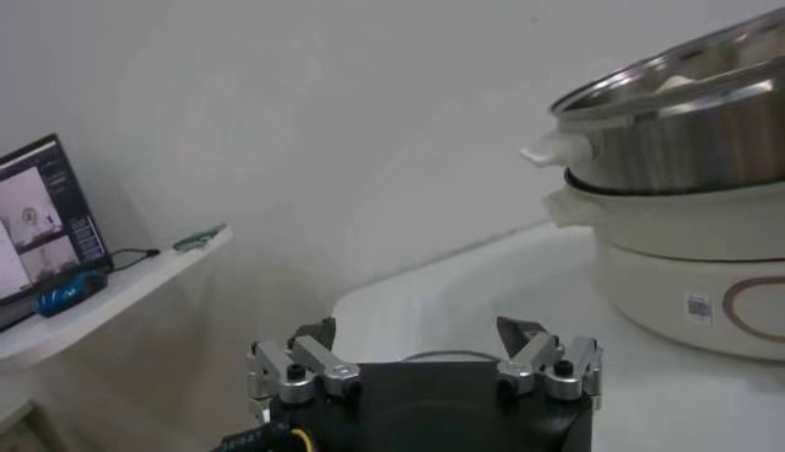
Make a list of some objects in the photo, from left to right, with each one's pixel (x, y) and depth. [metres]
laptop: [49, 233], 0.710 m
blue computer mouse: [50, 302], 0.472 m
green object: [199, 240], 0.583 m
white electric cooker: [673, 159], 0.272 m
stainless steel steamer pot: [707, 113], 0.246 m

